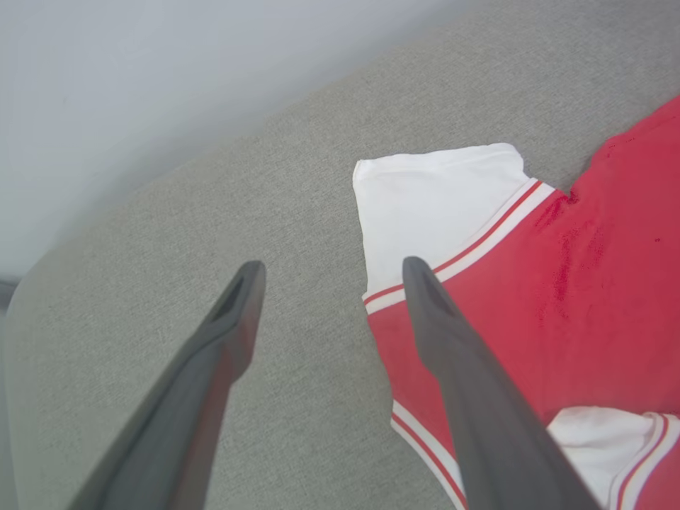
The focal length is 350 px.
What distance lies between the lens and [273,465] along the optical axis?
0.254m

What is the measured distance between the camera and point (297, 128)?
1.207 ft

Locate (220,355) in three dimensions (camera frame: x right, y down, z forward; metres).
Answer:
(-0.026, 0.022, 0.077)

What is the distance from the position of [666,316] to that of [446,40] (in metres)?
0.333

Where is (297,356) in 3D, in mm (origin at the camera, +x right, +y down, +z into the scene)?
(-33, 79, 275)

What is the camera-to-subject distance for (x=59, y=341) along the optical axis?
13.54 inches

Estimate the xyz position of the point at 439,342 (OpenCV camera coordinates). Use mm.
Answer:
(23, 20, 78)

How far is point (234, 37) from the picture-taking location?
42.4 centimetres

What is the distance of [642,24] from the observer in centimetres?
31.2

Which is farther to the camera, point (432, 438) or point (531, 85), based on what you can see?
point (531, 85)

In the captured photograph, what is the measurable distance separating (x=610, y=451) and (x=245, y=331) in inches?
9.62

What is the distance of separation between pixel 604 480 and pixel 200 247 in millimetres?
355

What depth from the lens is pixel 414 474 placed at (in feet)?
0.767

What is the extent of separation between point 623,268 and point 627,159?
96 mm

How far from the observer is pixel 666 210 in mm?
249

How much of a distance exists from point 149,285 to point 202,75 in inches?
11.31

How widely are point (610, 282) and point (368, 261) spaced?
180 millimetres

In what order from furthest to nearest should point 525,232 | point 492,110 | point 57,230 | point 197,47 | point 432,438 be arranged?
1. point 57,230
2. point 197,47
3. point 492,110
4. point 525,232
5. point 432,438

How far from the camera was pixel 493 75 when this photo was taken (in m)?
0.329

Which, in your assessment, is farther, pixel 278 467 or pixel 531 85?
pixel 531 85

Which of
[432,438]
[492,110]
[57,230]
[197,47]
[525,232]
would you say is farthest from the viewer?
[57,230]

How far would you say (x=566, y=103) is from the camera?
29.7 cm
